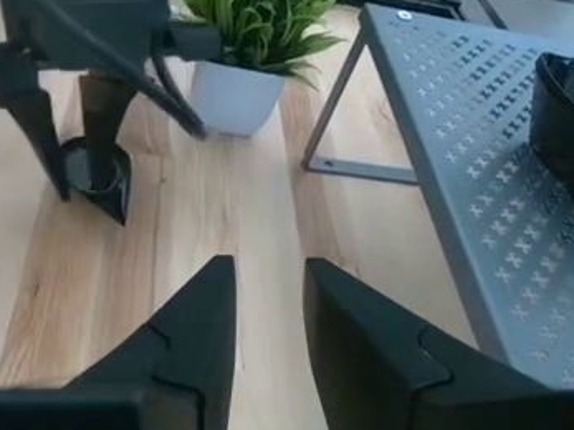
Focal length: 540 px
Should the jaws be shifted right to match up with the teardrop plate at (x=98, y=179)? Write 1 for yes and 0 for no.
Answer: 0
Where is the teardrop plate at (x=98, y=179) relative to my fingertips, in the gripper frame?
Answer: left by 8.7 cm / down by 6.1 cm / forward by 22.9 cm
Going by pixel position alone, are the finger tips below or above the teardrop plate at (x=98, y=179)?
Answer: below
